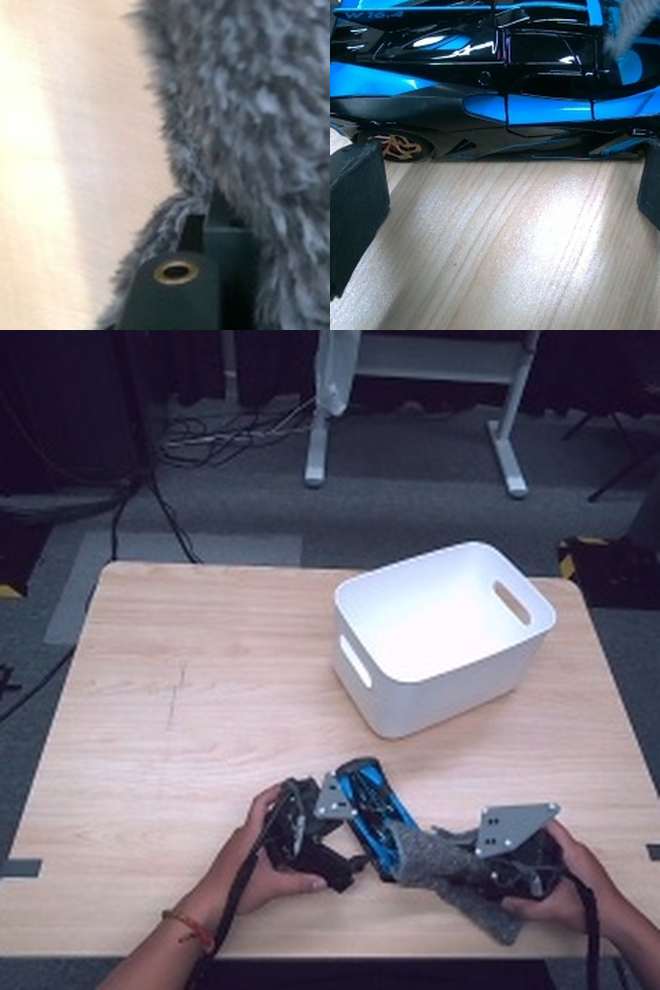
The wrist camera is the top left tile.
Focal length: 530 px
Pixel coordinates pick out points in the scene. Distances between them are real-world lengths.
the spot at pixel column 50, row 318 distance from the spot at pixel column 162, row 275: 5.4 cm
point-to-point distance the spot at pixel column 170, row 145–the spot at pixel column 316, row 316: 6.7 cm
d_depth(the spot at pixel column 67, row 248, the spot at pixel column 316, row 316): 5.7 cm
